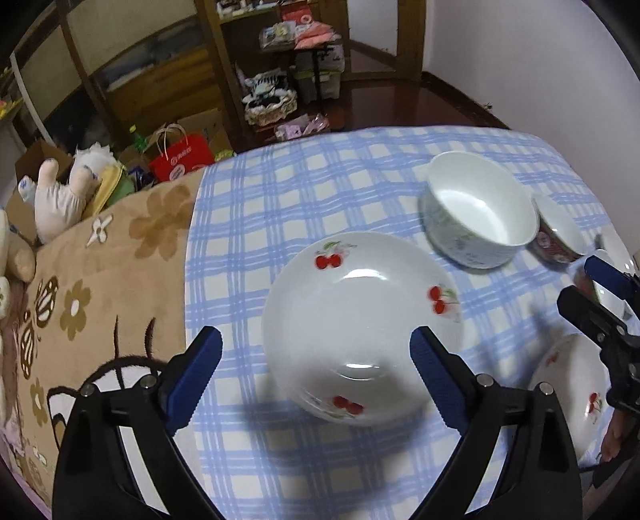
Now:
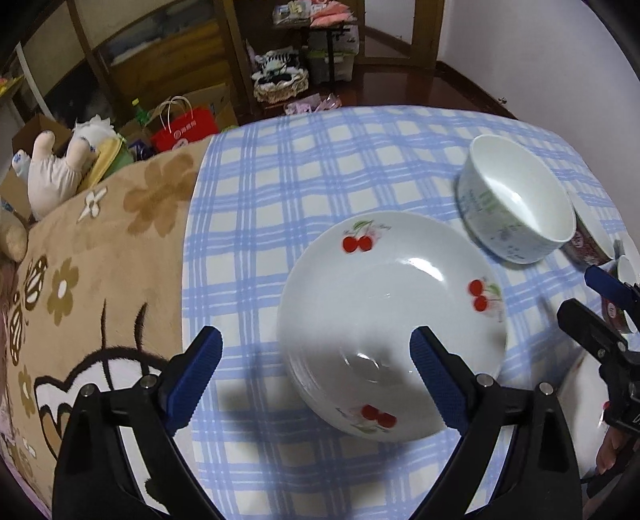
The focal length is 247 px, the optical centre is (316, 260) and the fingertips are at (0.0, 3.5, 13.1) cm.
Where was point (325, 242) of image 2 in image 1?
[300, 261]
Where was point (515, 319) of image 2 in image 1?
[477, 319]
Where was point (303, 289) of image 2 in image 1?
[283, 301]
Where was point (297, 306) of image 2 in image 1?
[278, 316]
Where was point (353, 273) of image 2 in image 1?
[325, 286]
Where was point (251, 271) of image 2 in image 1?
[241, 288]
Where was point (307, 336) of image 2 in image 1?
[287, 341]
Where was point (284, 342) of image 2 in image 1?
[267, 346]
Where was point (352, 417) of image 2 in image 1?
[324, 405]
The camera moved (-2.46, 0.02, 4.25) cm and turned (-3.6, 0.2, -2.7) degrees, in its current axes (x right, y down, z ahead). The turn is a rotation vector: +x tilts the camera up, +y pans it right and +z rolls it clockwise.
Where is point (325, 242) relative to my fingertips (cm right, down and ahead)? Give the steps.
Same point in image 1: (300, 261)
Lens distortion: small
With the camera's turn undone = (300, 261) rotated by (3.6, -0.2, 2.7) degrees = (299, 245)
Shift in x = 299 - 325 = -26 px
Pixels from centre = 299 - 316 = -17 px
Depth = (focal length · move right - pixels from centre · move ahead) / shift = (247 · (-2.46) - (-17) · 4.25) / (-26) = (-607.62 - (-72.25)) / (-26) = -535.37 / (-26) = 20.6 cm
Right of the camera = (x - centre x) · depth / focal length = (325 - 316) · 20.6 / 247 = 0.8 cm
Down from the camera = (y - centre y) · depth / focal length = (242 - 260) · 20.6 / 247 = -1.5 cm
Offset = (right, down, depth) - fingertips = (0.8, -1.5, 20.6) - (0.0, 3.5, 13.1) = (0.8, -5.0, 7.5) cm
Is that point where the fingertips would close? no
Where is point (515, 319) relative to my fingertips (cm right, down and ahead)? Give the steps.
Same point in image 1: (477, 319)
Lens distortion: too large to triangulate
Depth ≈ 17.4 cm
Right of the camera ≈ 19.1 cm
Down from the camera ≈ 5.6 cm
Offset = (right, down, depth) - fingertips = (19.1, 5.6, 17.4) - (0.0, 3.5, 13.1) = (19.1, 2.1, 4.3) cm
Is that point where the fingertips would close? no
